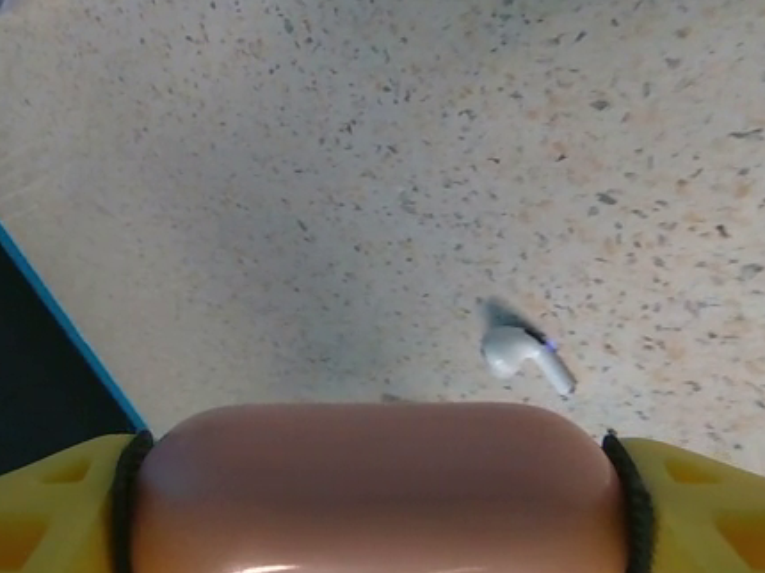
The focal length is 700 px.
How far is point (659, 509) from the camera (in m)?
0.071
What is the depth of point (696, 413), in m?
0.200
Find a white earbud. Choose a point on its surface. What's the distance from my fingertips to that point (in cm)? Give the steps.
Where the fingertips would meet: at (381, 479), depth: about 9.3 cm
White earbud: at (507, 346), depth: about 22.4 cm
Ahead = object depth - fingertip depth = 22.4 - 9.3 = 13.1 cm
Right of the fingertips: about 4.3 cm
Down from the fingertips: about 0.6 cm
Straight-line distance = sqrt(ahead^2 + right^2 + down^2) = sqrt(13.1^2 + 4.3^2 + 0.6^2) = 13.8 cm
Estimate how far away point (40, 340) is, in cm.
65.3
